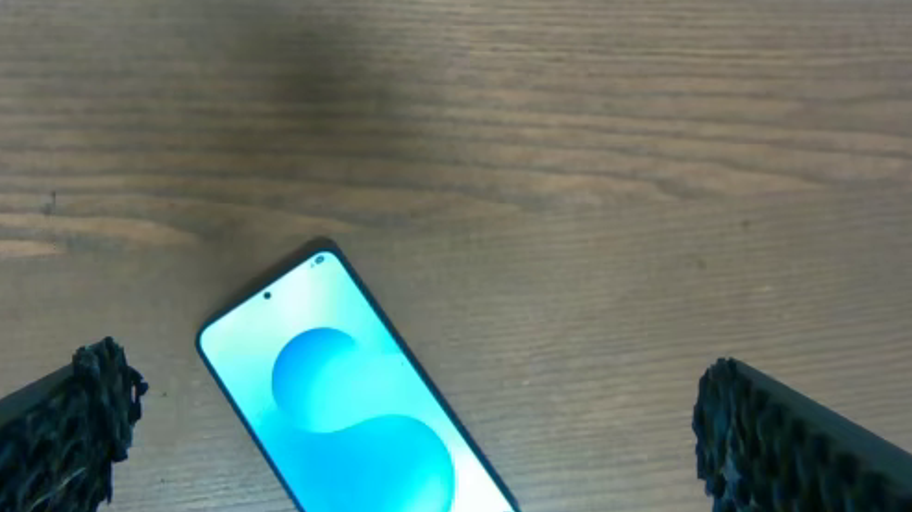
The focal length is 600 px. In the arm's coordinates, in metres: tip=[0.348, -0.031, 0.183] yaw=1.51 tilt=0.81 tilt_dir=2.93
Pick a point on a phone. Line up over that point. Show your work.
Phone: pixel (370, 451)
Where the gripper would land: (347, 395)
Gap right in the image: about 0.011 m
Gap up in the image: about -0.023 m
Image right, in the arm's axes = (cos(yaw), sin(yaw)) = (cos(1.51), sin(1.51)) = (0.061, 0.998)
Image up, in the arm's axes = (-sin(yaw), cos(yaw)) = (-0.998, 0.061)
Move = gap right * image right + gap up * image up = 0.011 * (0.061, 0.998) + (-0.023) * (-0.998, 0.061) = (0.024, 0.010) m
New position = tip + move = (0.348, -0.031) + (0.024, 0.010) = (0.372, -0.021) m
Distance to move = sqrt(0.024^2 + 0.010^2) = 0.026 m
Lined up before moving (within 0.02 m)? 0.026 >= 0.02, so no
